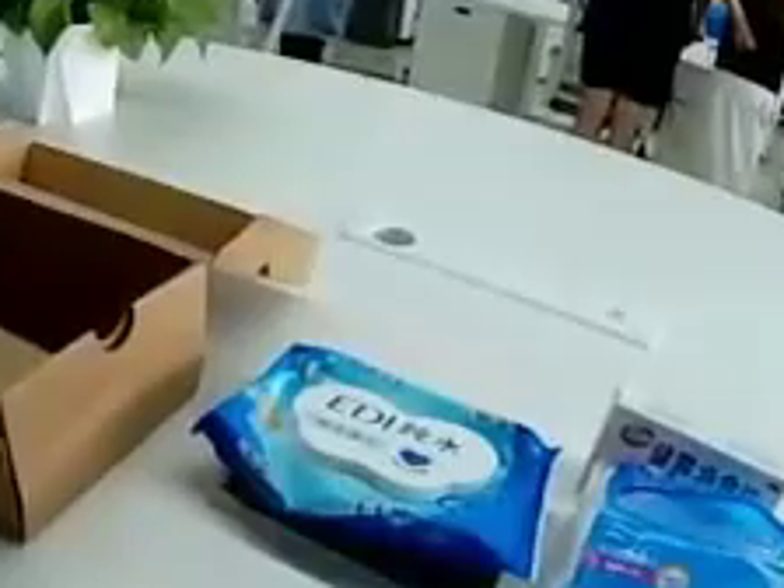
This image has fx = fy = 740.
Does dragging the box seen at (19, 344) leftward take it away from the middle of the image?
=> yes
Say the box seen at (19, 344) is blown leftward. Does it drift toward the middle or the edge of the image?
=> the edge
